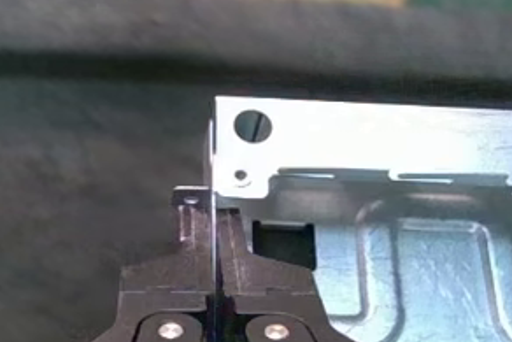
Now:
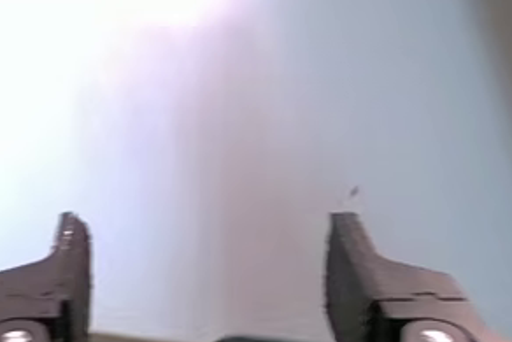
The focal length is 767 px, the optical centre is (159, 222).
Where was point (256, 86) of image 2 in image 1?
out of view
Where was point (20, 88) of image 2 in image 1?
out of view
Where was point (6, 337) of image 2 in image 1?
on the gripper
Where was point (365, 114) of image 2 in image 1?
out of view
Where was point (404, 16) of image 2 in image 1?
out of view
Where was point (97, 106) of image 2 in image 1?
out of view
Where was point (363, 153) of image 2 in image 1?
out of view
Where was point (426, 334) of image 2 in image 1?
on the gripper
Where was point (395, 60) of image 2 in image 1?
out of view
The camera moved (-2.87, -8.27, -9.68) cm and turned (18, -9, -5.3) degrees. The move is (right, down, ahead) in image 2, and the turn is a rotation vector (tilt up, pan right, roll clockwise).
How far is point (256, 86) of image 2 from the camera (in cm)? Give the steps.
Same point in image 1: out of view, so can't triangulate
Depth by eye ≈ 50.2 cm
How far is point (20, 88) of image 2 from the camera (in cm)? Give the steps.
Same point in image 1: out of view, so can't triangulate
Depth by eye ≈ 46.8 cm
